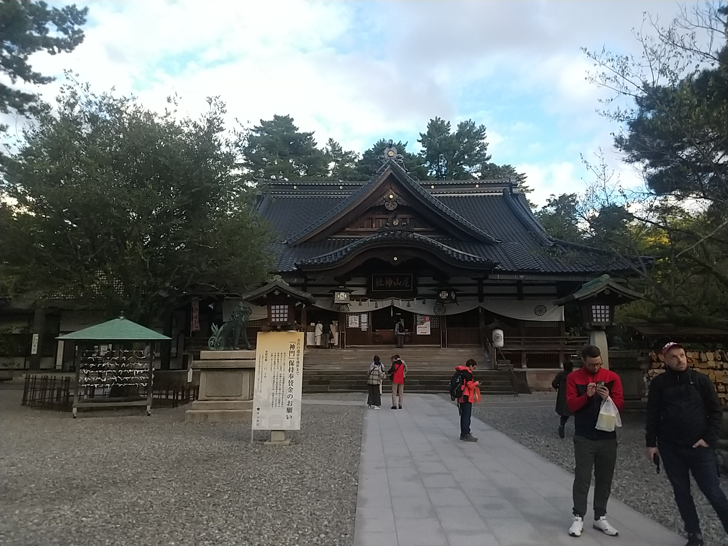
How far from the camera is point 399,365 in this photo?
1251 centimetres

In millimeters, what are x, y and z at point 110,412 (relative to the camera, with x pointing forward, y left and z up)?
(11992, 6109, -3353)

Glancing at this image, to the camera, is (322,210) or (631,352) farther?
(322,210)

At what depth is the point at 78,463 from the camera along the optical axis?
22.2 feet

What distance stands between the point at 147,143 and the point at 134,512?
10.5 m

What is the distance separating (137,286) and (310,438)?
22.9 ft

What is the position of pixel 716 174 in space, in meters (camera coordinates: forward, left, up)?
(7.68, -5.43, 1.51)

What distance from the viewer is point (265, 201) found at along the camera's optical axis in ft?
92.2

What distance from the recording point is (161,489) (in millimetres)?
5492

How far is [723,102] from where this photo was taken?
7.52 meters

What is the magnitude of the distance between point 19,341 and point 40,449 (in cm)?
1844

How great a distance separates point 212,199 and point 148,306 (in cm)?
356

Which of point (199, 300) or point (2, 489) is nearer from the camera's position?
point (2, 489)

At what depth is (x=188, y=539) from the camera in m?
4.07

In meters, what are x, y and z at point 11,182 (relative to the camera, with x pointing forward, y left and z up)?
(12.39, 8.77, 2.24)

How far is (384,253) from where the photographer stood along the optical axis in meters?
20.5

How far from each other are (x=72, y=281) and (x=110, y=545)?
1029 centimetres

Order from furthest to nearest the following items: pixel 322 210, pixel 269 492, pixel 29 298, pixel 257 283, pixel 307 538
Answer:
pixel 322 210
pixel 29 298
pixel 257 283
pixel 269 492
pixel 307 538

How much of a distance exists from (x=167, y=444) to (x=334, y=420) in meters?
3.68

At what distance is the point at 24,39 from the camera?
470 inches

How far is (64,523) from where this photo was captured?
4.41 metres

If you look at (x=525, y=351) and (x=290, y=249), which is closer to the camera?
(x=525, y=351)

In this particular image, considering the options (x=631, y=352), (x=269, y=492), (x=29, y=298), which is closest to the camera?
(x=269, y=492)
